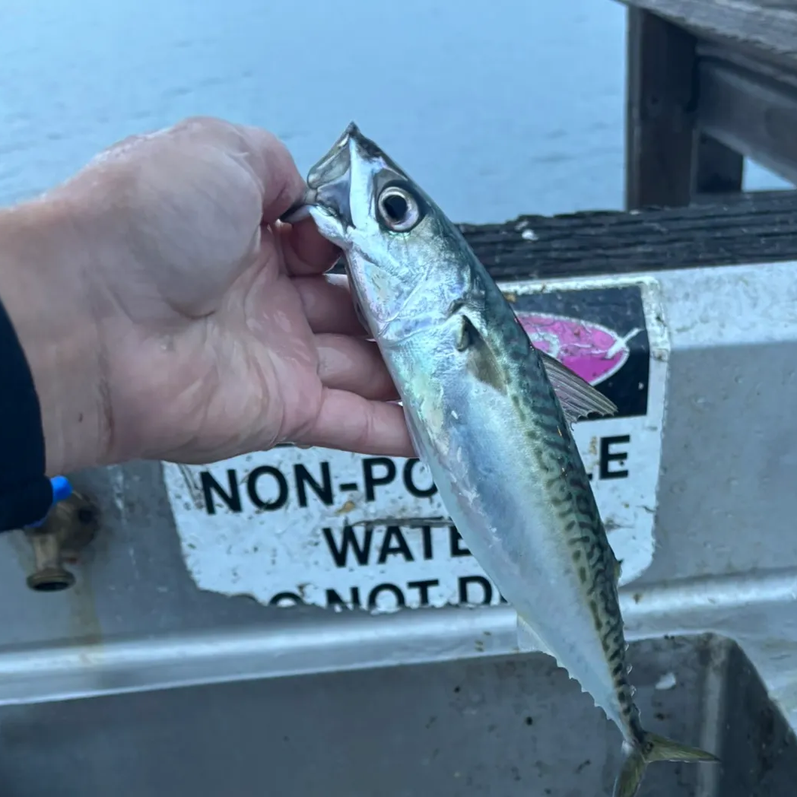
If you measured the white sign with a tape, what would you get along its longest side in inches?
around 9.8 inches
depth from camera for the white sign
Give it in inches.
around 25.9 inches
